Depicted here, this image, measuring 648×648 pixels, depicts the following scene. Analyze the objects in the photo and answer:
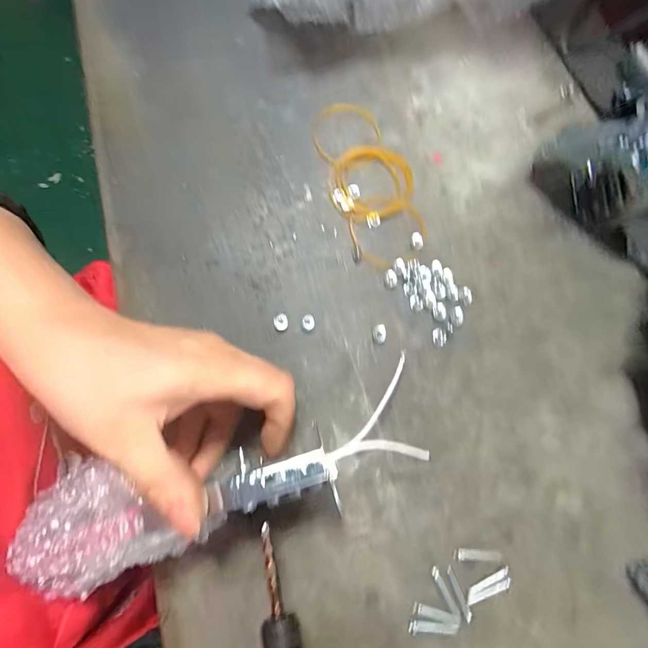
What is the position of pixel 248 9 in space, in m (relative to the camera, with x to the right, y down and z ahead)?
(-0.061, -0.254, 0.287)

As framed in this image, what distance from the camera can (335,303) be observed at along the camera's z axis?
0.24 metres

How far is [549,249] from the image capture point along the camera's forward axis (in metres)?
0.26

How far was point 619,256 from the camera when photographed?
260 mm

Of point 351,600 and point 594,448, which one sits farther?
point 594,448

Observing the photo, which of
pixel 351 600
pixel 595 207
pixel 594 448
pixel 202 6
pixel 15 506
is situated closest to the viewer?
pixel 15 506

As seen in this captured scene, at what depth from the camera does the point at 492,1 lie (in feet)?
0.96

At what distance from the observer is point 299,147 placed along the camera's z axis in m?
0.27

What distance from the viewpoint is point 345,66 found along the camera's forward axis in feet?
0.94

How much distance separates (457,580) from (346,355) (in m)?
0.15

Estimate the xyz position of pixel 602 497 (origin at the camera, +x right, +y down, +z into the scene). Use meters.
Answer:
(0.175, 0.109, 0.223)

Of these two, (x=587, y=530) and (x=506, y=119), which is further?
(x=506, y=119)

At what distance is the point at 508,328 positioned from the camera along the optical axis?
9.75 inches

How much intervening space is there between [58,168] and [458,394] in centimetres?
135.6

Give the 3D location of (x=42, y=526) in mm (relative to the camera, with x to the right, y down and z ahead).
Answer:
(-135, 97, 171)

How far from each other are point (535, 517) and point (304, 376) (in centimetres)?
16.9

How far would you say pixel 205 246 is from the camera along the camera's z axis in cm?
25.5

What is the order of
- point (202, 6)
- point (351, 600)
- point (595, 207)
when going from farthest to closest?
point (202, 6) → point (595, 207) → point (351, 600)

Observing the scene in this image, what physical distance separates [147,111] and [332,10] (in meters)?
0.17

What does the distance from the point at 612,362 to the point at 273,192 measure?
262 millimetres

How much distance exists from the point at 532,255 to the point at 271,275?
0.621 feet

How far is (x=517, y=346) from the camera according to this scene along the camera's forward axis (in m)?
0.24

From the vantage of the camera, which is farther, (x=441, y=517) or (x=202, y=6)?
(x=202, y=6)
